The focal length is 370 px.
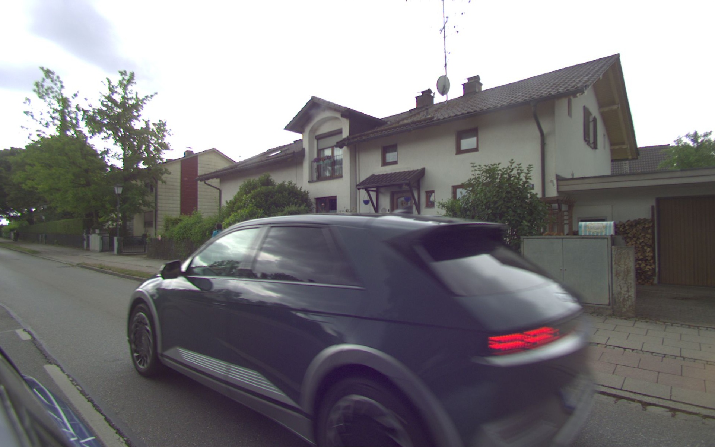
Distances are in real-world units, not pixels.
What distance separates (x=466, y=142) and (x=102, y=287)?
11702 mm

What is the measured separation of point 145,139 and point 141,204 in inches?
189

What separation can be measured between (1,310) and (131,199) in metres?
21.7

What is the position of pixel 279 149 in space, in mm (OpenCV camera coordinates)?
(-4738, -4636, 24322)

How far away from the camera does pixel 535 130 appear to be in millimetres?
10777

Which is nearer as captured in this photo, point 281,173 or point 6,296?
point 6,296

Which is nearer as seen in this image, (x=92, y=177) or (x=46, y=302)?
(x=46, y=302)

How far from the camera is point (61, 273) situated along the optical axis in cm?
1346

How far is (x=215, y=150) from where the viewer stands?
33848mm

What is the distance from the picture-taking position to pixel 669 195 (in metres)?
9.78

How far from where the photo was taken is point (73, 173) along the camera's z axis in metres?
25.7

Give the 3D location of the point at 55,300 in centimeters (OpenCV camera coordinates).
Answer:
(-647, 166, 810)

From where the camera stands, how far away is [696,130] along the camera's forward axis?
23.2 m

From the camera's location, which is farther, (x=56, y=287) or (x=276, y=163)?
(x=276, y=163)

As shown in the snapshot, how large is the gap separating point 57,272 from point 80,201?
1707cm

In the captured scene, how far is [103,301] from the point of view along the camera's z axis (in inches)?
313

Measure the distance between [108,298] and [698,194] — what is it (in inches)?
570

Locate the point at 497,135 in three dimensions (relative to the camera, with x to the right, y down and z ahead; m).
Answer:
(4.51, -2.62, 11.49)

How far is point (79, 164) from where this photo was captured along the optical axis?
2506 centimetres

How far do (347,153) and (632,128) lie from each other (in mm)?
12200

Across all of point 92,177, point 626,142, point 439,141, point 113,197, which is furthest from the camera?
point 92,177

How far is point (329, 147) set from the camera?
16.8 meters

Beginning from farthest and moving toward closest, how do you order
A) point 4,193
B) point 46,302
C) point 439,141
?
1. point 4,193
2. point 439,141
3. point 46,302
